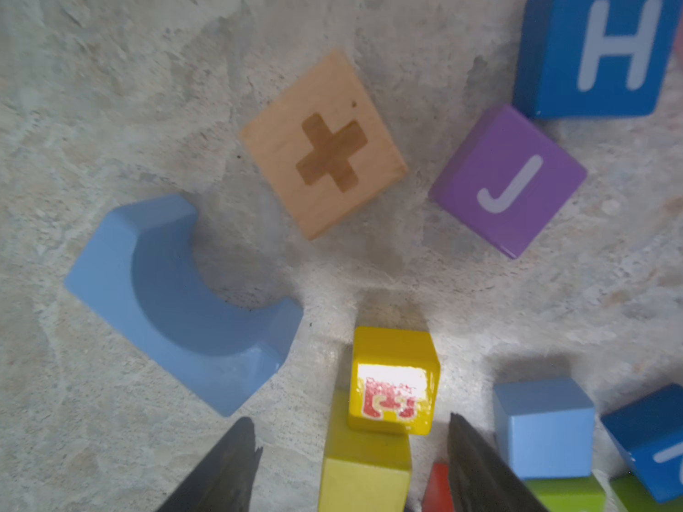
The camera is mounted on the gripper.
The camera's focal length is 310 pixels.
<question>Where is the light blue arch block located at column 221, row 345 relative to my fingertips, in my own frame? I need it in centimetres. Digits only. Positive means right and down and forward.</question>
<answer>-4.0, -2.2, 0.9</answer>
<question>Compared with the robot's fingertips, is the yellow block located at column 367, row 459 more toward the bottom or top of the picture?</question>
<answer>bottom</answer>
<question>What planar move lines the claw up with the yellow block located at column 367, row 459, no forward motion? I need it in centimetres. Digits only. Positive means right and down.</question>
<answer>0.5, 1.4</answer>
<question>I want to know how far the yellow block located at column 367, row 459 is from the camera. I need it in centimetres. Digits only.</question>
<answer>10.0</answer>
